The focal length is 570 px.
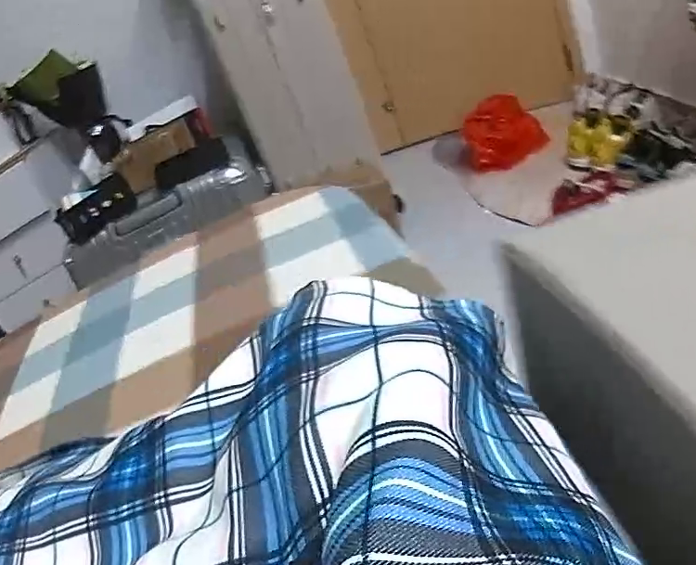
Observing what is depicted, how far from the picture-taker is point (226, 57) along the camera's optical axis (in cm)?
129.0

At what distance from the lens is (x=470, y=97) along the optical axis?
6.252ft

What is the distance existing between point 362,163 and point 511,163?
16.90 inches

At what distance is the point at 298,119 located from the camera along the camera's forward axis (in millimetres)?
1396

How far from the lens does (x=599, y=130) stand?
52.96 inches

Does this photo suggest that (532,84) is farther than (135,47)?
Yes

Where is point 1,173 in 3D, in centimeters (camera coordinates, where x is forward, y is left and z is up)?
(125.8, 85.8, 32.8)

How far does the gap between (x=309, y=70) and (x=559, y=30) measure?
1067 mm

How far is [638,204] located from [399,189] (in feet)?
4.619

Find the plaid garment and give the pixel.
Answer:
(148, 531)

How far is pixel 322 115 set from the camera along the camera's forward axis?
140.6 cm

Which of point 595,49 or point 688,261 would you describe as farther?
point 595,49

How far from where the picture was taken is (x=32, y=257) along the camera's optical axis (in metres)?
1.371

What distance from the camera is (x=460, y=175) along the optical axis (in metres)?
1.618

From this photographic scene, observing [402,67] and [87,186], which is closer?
[87,186]

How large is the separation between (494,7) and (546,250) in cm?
183.5

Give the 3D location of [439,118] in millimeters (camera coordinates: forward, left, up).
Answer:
(1916, -309, 577)

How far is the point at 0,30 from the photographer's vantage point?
4.651 ft
